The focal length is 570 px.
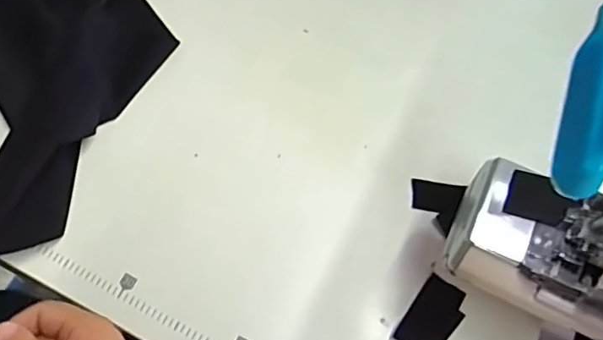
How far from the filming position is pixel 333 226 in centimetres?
46.3

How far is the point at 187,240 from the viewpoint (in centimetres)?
47.1

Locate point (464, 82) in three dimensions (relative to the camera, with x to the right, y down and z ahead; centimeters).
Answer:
(15.3, -8.2, 53.9)

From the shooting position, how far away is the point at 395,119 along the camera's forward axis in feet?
1.706

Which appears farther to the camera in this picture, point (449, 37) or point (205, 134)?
point (449, 37)

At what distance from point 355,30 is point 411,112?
0.106 metres

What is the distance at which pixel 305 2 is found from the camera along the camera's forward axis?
574mm

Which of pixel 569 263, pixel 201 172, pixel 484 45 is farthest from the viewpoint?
pixel 484 45

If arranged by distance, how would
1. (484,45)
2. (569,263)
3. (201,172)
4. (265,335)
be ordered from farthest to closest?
(484,45) → (201,172) → (265,335) → (569,263)

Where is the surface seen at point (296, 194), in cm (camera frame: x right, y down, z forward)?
(-0.5, 2.1, 47.6)

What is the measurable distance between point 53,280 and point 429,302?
291 mm

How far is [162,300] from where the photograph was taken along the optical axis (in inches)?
17.78

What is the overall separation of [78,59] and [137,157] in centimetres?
9.5

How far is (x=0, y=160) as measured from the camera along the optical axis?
41.2 centimetres

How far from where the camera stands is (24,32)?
0.497m

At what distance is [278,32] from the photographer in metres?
0.547

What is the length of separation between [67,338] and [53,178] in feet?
0.442

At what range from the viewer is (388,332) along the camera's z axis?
0.437 metres

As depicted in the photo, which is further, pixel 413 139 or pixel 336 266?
pixel 413 139

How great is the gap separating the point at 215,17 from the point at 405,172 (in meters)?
0.236

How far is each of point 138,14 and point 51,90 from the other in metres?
0.126

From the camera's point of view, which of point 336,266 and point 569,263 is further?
point 336,266

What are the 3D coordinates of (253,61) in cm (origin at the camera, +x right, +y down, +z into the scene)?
(-4.5, -10.2, 52.8)
